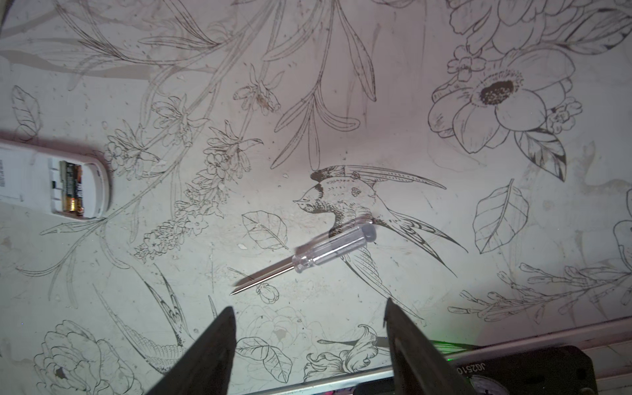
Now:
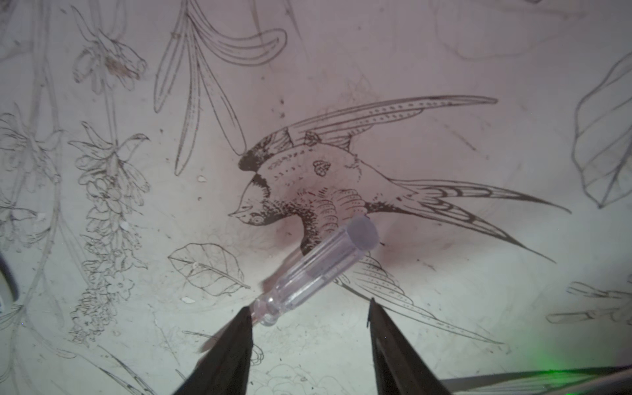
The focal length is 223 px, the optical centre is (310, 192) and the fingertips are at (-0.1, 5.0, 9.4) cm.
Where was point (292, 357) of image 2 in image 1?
[297, 303]
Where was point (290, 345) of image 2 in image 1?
[299, 293]
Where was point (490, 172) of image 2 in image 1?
[436, 221]
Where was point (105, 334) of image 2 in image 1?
[165, 256]
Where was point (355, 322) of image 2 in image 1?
[345, 287]
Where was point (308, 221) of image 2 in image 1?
[338, 218]
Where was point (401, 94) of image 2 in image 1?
[405, 170]
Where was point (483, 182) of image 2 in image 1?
[432, 225]
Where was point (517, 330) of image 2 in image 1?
[432, 312]
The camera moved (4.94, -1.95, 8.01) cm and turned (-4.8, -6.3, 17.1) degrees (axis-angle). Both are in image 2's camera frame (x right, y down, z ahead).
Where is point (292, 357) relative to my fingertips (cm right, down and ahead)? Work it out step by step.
Match in image 1: (297, 303)
Lens distortion: small
Without the rotation = (297, 303) rotated by (4.8, 6.3, -17.1) degrees = (351, 277)
Shift in y = 277 - 357 = -80 px
Pixels from centre = 277 - 192 = 85 px
Depth = (focal length × move down - pixels from centre × move ahead) / shift = (223 × (-1.95) - 85 × 8.01) / (-80) = (-434.85 - 680.85) / (-80) = -1115.7 / (-80) = 13.9 cm
Right of the camera ≈ -1.1 cm
Down from the camera ≈ 9.6 cm
Offset = (right, down, depth) - fingertips = (-1.1, 9.6, 13.9) - (-0.1, 5.0, 9.4) = (-1.0, 4.6, 4.5) cm
Between the fingers? no
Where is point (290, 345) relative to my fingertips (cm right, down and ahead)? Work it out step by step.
Match in image 1: (299, 293)
Lens distortion: small
Without the rotation = (299, 293) rotated by (4.8, 6.3, -17.1) degrees = (350, 267)
Shift in y = 267 - 345 = -78 px
Pixels from centre = 267 - 192 = 75 px
Depth = (focal length × move down - pixels from centre × move ahead) / shift = (223 × (-1.95) - 75 × 8.01) / (-78) = (-434.85 - 600.75) / (-78) = -1035.6 / (-78) = 13.3 cm
Right of the camera ≈ -1.2 cm
Down from the camera ≈ 8.6 cm
Offset = (right, down, depth) - fingertips = (-1.2, 8.6, 13.3) - (-0.1, 5.0, 9.4) = (-1.1, 3.6, 3.9) cm
Between the fingers? no
